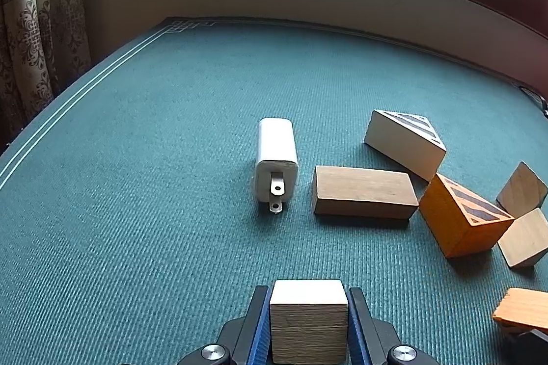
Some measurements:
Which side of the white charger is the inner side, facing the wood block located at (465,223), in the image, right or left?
Right

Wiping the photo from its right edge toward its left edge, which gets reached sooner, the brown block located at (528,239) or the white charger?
The brown block

